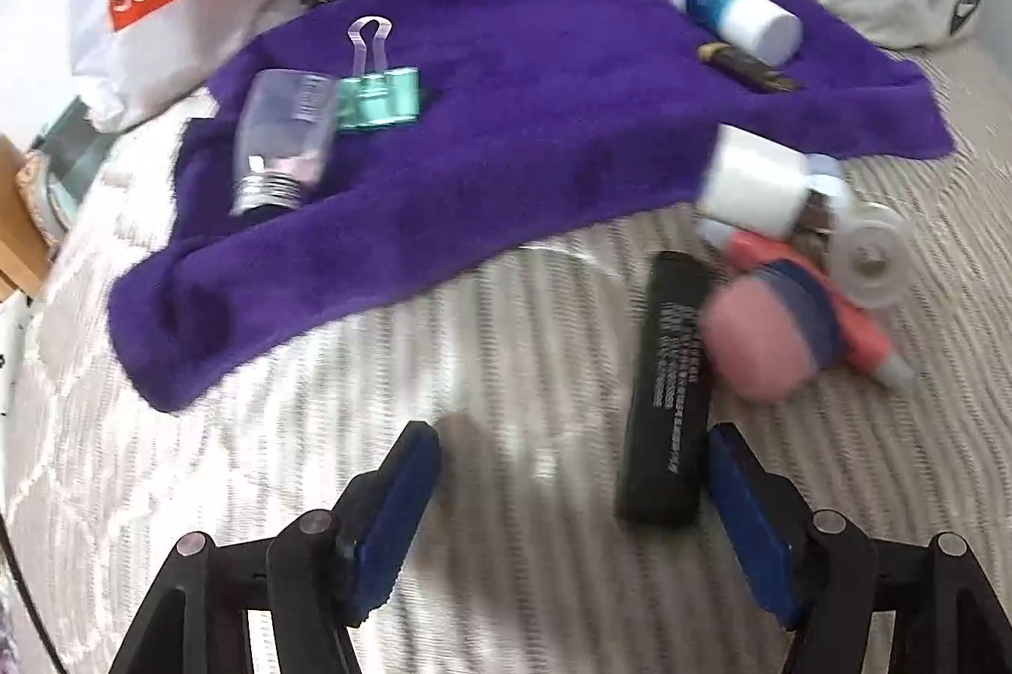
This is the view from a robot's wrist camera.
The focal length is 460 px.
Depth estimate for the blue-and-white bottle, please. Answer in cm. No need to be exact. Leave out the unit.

19

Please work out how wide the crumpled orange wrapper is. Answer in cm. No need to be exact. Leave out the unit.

Can't see any crumpled orange wrapper.

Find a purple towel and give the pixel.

x=517, y=119

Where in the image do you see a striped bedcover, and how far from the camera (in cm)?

x=502, y=360, 13 centimeters

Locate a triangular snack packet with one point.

Can't see any triangular snack packet.

